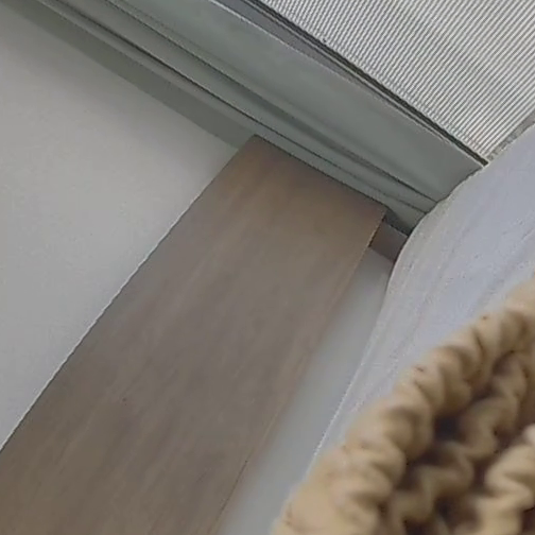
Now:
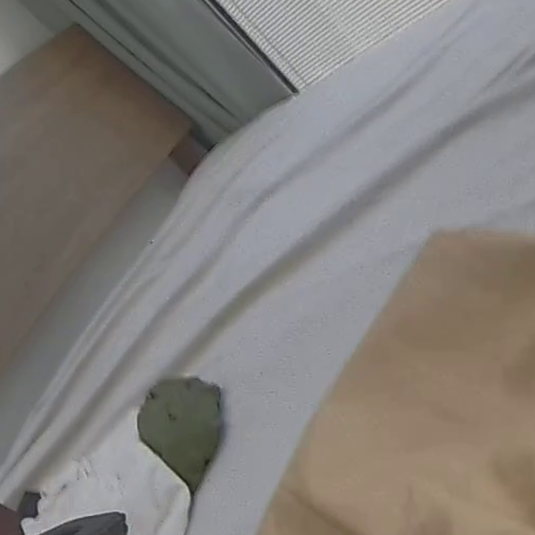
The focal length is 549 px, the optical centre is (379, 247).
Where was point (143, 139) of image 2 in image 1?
[343, 235]
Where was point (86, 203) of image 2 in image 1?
[300, 306]
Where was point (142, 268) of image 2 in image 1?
[370, 364]
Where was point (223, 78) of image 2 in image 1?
[408, 160]
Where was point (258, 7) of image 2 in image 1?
[426, 83]
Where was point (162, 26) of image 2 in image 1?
[340, 122]
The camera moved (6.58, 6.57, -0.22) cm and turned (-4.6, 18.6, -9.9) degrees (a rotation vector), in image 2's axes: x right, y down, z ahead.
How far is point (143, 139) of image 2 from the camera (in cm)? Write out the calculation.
Same point in image 1: (343, 235)
Lens distortion: too large to triangulate
Depth ≈ 120.8 cm
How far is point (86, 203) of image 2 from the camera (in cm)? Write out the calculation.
Same point in image 1: (300, 306)
Lens distortion: too large to triangulate
Depth ≈ 105.5 cm
